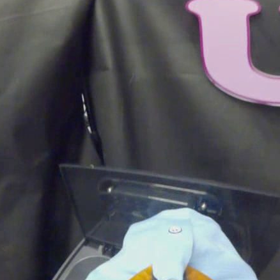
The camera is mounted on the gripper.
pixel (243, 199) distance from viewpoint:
9.0 inches
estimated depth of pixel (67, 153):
19.0 inches
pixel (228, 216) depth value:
9.6 inches
